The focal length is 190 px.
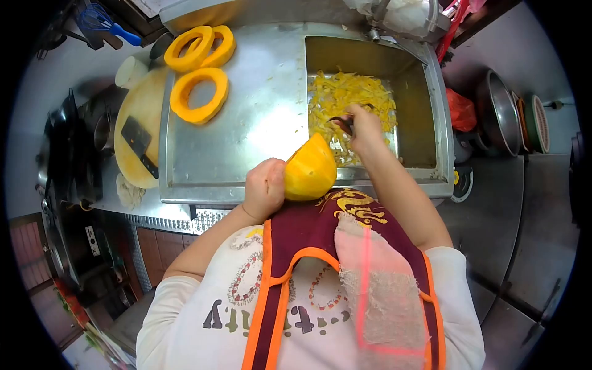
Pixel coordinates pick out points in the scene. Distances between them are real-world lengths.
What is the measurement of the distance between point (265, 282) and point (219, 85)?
0.41m

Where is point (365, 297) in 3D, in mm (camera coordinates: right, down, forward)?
(58, 99, 129)

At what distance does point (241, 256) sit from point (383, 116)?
0.65 m

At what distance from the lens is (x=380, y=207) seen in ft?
0.73

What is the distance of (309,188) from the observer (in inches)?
11.60

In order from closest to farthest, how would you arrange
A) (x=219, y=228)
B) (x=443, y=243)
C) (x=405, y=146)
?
(x=443, y=243) → (x=219, y=228) → (x=405, y=146)

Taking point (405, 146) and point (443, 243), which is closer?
point (443, 243)

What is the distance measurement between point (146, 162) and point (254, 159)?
0.36m

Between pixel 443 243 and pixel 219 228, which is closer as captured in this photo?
pixel 443 243

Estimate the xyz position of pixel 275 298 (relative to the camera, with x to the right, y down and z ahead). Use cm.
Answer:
(-1.8, 10.9, 14.8)

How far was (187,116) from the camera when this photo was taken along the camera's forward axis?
0.37 metres

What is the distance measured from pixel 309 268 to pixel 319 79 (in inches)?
24.60

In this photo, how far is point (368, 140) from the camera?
11.64 inches

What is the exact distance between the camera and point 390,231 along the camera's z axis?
7.40 inches

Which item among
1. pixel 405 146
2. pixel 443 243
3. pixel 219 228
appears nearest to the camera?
pixel 443 243

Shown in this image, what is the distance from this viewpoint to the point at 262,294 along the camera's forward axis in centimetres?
15.3

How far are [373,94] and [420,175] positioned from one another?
0.35 meters

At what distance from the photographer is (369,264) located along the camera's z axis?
14.6cm

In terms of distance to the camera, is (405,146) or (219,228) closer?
(219,228)

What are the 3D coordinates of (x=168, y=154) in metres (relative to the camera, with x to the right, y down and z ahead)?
(-0.328, -0.064, 0.411)

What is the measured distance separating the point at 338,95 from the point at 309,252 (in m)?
0.60

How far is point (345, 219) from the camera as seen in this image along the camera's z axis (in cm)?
18.7

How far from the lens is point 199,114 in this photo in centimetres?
37.3
